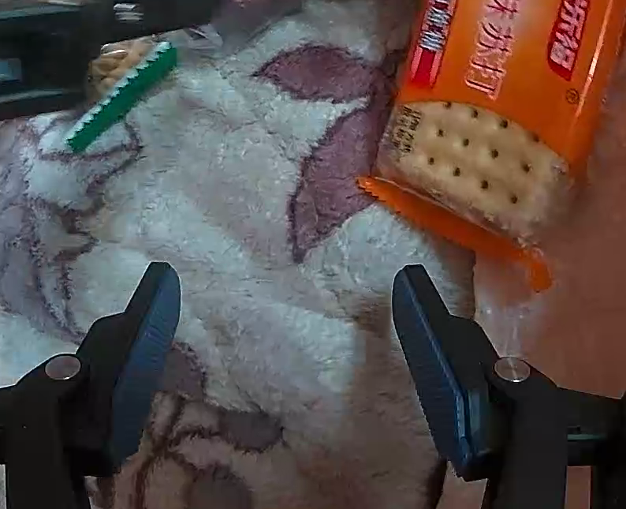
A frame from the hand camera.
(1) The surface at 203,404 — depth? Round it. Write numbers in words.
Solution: Fifteen centimetres
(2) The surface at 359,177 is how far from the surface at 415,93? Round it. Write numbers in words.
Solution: Three centimetres
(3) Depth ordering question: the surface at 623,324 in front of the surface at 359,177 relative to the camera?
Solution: Yep
